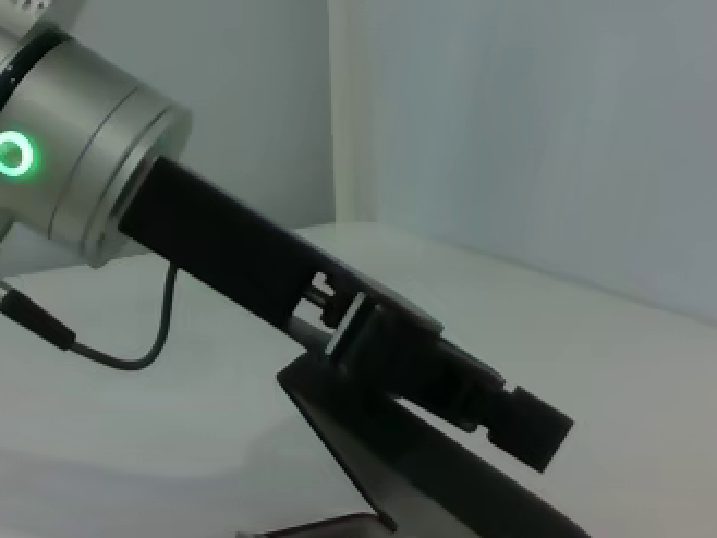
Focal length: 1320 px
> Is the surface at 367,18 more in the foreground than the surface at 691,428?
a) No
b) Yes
a) No
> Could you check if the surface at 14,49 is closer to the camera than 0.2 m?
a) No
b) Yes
a) No
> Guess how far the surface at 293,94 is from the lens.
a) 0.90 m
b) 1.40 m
a) 0.90 m
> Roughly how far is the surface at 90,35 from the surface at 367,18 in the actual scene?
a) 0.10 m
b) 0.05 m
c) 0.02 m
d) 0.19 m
d) 0.19 m
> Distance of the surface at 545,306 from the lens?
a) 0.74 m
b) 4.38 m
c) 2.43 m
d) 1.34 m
a) 0.74 m
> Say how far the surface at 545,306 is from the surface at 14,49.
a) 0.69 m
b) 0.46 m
b) 0.46 m
